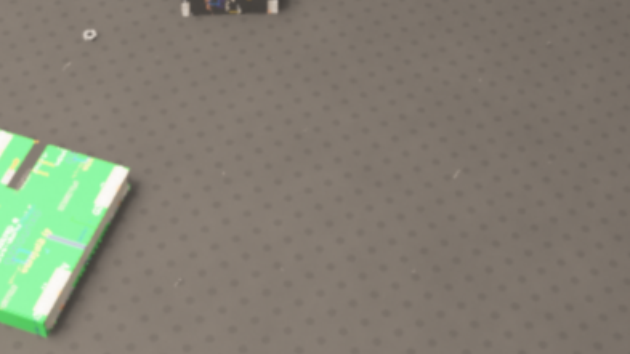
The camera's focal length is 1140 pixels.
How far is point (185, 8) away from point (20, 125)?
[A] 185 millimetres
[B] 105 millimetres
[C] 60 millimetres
A
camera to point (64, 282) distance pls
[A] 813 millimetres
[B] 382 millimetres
A
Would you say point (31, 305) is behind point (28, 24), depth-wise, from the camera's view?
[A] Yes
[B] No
B
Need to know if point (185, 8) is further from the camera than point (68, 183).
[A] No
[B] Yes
B
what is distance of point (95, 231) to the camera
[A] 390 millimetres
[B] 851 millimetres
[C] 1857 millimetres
B
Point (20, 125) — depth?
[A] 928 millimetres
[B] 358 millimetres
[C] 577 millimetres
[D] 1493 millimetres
A
